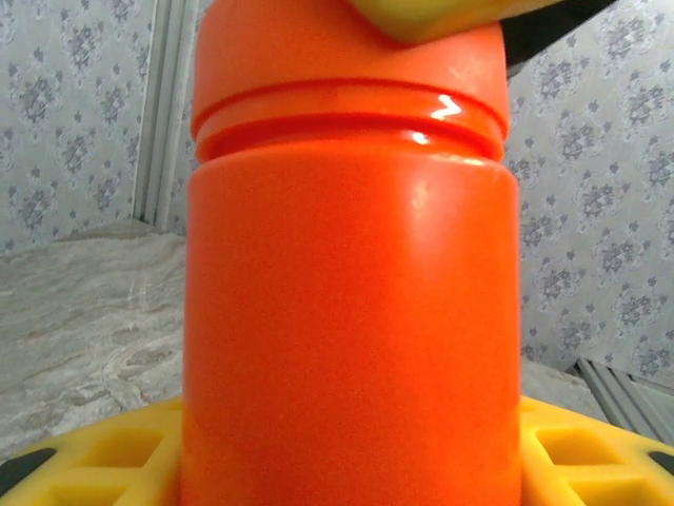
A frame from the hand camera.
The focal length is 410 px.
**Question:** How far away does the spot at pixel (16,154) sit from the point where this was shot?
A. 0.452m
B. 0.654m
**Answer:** A. 0.452m

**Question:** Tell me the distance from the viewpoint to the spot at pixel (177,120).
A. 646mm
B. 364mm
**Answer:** A. 646mm

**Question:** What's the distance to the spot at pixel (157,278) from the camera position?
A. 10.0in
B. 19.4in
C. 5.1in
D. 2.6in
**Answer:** B. 19.4in

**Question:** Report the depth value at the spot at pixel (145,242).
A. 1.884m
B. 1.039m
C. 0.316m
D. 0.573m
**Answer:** D. 0.573m

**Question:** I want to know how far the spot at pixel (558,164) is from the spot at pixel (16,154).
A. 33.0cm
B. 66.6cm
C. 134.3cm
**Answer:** B. 66.6cm

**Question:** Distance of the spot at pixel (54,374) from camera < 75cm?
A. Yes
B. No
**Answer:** A. Yes

